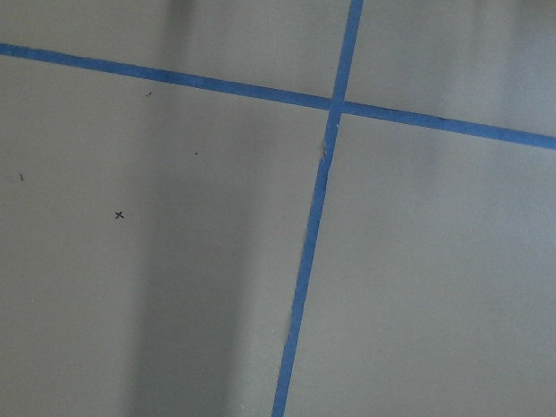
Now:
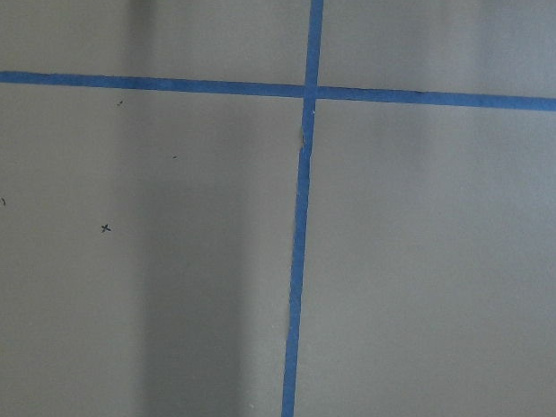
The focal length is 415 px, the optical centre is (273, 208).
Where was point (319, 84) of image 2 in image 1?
[346, 99]
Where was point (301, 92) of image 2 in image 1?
[327, 104]
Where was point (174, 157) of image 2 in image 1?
[196, 153]
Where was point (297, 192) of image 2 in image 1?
[312, 202]
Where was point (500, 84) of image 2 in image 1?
[522, 120]
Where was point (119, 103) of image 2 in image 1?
[148, 94]
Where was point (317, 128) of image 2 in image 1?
[339, 141]
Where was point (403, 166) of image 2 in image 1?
[419, 189]
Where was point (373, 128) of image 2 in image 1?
[393, 148]
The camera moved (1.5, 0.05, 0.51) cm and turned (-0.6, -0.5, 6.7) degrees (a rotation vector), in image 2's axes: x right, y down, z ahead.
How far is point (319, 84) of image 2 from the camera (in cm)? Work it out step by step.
Same point in image 1: (346, 99)
Lens distortion: small
Without the rotation = (346, 99) rotated by (0.6, 0.5, -6.7) degrees = (336, 86)
Disparity in x = 336 − 319 = 17 px
Pixels from centre = 336 − 273 = 63 px
Depth = (focal length × move right − pixels from centre × move ahead) ÷ disparity = (415 × 1.5 − 63 × 0.51) ÷ 17 = (622.5 − 32.13) ÷ 17 = 590.37 ÷ 17 = 34.7 cm
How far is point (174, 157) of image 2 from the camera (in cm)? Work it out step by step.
Same point in image 1: (196, 153)
Lens distortion: small
Without the rotation = (196, 153) rotated by (0.6, 0.5, -6.7) degrees = (193, 158)
Disparity in x = 193 − 174 = 19 px
Pixels from centre = 193 − 273 = -80 px
Depth = (focal length × move right − pixels from centre × move ahead) ÷ disparity = (415 × 1.5 − (-80) × 0.51) ÷ 19 = (622.5 − (-40.8)) ÷ 19 = 663.3 ÷ 19 = 34.9 cm
